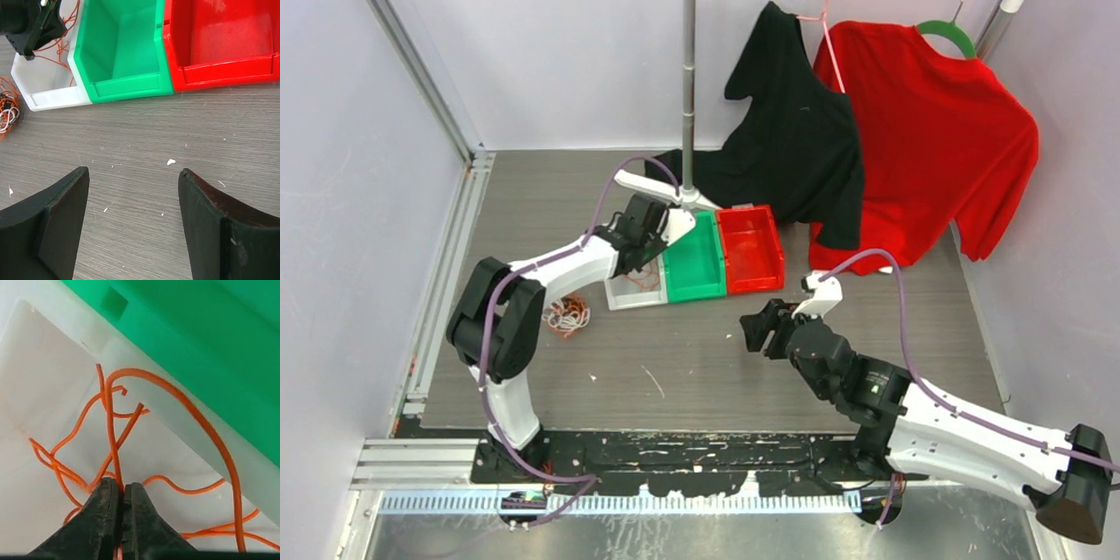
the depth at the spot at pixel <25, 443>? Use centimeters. 18.5 cm.
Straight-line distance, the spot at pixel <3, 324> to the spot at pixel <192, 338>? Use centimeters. 5.7 cm.
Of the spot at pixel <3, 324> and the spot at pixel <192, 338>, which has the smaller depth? The spot at pixel <192, 338>.
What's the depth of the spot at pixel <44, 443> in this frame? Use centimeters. 20.0 cm.
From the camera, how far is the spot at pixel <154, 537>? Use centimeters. 9.2 cm.
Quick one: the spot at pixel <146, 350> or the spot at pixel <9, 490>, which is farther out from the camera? The spot at pixel <9, 490>.
